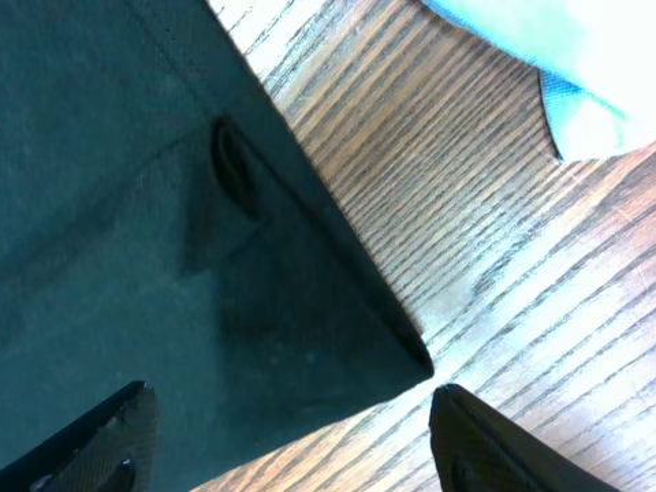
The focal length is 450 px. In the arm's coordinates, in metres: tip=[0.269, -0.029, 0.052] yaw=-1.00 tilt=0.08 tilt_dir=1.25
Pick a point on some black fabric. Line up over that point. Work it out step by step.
Black fabric: pixel (110, 245)
Where the gripper would land: (302, 282)
Error right in the image ~ -0.066 m
Error up in the image ~ 0.012 m
Image right, in the arm's axes = (cos(yaw), sin(yaw)) = (cos(-1.00), sin(-1.00)) = (0.540, -0.841)
Image up, in the arm's axes = (-sin(yaw), cos(yaw)) = (0.841, 0.540)
Move = error right * image right + error up * image up = -0.066 * (0.540, -0.841) + 0.012 * (0.841, 0.540) = (-0.026, 0.062) m
New position = tip + move = (0.269, -0.029) + (-0.026, 0.062) = (0.243, 0.033) m
Distance to move = sqrt((-0.026)**2 + 0.062**2) = 0.067 m
Lined up before moving (within 0.02 m)? 0.067 >= 0.02, so no
